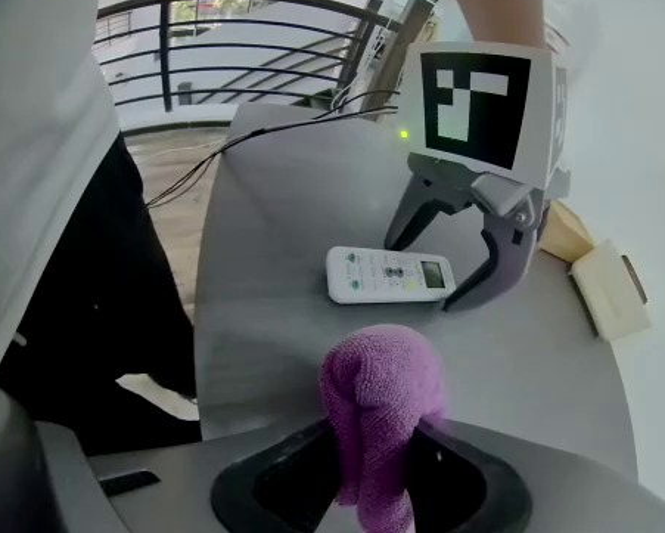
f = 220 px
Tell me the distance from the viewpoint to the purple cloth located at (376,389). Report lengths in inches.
Estimated at 2.9 in.
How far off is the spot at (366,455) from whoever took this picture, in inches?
Its depth is about 2.8 in.
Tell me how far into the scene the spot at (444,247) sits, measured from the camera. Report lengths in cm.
26.7 cm.
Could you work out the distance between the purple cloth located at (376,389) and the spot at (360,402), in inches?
About 0.4 in.
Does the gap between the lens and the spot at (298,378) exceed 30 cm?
nope
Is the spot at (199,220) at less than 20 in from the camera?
nope
